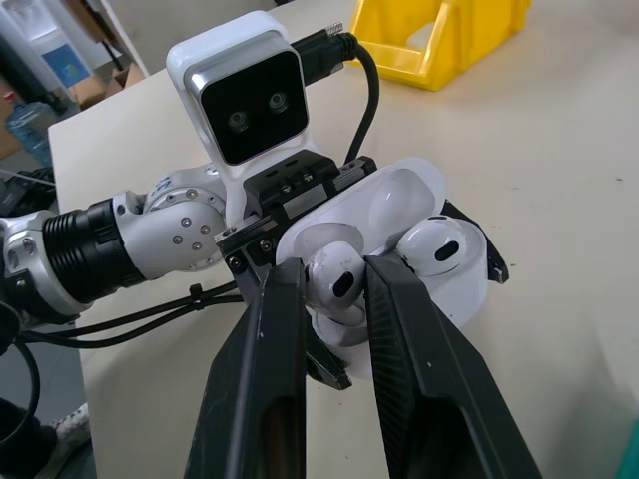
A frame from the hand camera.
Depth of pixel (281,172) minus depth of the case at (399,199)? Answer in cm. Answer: About 6 cm.
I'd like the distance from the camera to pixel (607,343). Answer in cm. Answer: It's roughly 19 cm from the lens.
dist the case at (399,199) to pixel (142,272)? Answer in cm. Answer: About 18 cm apart.
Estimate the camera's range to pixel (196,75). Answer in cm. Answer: Looks like 15 cm.
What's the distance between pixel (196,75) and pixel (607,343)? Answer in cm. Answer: Somewhere around 22 cm.
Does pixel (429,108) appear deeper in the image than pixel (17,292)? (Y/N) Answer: Y
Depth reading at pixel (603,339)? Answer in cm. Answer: Pixel (603,339) sits about 19 cm away.
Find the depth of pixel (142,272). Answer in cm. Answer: 24 cm from the camera.
